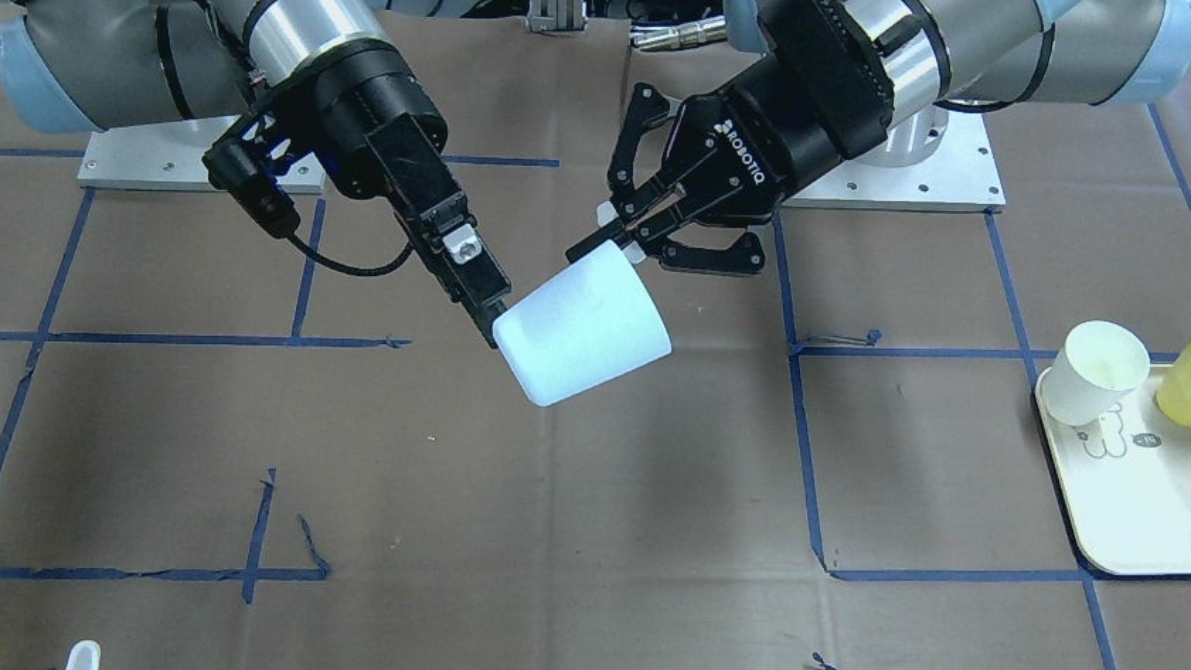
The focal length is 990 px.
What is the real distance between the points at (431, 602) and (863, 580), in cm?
37.3
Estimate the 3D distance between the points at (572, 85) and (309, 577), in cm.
64.5
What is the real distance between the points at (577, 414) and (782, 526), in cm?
21.8
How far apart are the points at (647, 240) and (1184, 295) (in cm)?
75.3
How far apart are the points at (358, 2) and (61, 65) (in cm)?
21.9
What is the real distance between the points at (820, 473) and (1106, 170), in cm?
54.4
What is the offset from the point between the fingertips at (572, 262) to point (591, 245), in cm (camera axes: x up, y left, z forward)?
0.9, -1.1, -0.6
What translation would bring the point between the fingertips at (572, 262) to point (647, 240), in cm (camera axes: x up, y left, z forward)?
1.1, -4.3, -1.1
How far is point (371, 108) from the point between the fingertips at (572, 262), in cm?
13.9
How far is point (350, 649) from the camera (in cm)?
81.2
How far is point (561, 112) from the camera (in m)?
1.134
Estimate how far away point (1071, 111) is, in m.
1.173
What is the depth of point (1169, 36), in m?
0.644
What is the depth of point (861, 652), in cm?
83.1
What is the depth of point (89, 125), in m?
0.663
